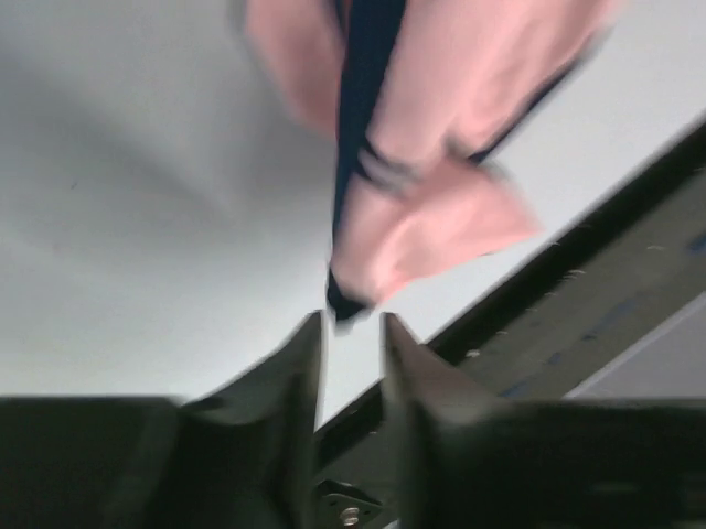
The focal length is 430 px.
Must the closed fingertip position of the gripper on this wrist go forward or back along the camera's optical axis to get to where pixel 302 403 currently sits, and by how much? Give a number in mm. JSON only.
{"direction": "back", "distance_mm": 57}

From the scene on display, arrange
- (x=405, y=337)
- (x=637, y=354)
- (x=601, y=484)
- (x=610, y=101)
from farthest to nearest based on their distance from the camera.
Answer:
(x=637, y=354), (x=610, y=101), (x=405, y=337), (x=601, y=484)

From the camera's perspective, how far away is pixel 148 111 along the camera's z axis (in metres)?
0.135

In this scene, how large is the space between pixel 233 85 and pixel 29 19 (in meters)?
0.054

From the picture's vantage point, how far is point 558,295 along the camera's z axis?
25.7cm

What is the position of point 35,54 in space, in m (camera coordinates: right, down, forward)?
(-0.088, -0.057, 0.119)

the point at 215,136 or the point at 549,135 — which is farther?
the point at 549,135

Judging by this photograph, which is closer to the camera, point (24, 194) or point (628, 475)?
point (628, 475)

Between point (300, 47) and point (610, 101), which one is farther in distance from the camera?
point (610, 101)

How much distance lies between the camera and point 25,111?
12.5 cm

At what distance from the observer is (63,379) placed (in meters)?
0.182

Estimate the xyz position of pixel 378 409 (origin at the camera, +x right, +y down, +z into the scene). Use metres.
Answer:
(0.016, 0.093, 0.272)

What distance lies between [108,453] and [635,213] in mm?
281

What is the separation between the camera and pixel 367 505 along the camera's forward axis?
32.3 centimetres

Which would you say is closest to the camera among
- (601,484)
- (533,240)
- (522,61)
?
(601,484)

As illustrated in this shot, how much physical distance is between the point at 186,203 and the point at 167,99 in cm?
3.6

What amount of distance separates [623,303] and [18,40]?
32.7 centimetres

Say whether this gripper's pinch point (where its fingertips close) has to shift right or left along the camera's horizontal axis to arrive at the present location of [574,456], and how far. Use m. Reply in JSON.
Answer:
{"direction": "right", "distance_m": 0.018}

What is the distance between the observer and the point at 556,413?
0.109 ft

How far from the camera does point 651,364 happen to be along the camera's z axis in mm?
346

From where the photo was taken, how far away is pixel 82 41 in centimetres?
12.0

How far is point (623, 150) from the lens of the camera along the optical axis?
0.686 ft

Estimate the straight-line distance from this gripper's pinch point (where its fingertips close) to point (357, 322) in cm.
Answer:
7.1

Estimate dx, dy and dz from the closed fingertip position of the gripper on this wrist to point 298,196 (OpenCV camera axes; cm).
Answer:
(-2.0, -4.3, 1.9)

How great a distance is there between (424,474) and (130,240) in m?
0.139

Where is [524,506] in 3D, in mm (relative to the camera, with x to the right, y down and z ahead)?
(14, 20, 34)

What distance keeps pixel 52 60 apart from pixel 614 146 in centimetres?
22.8
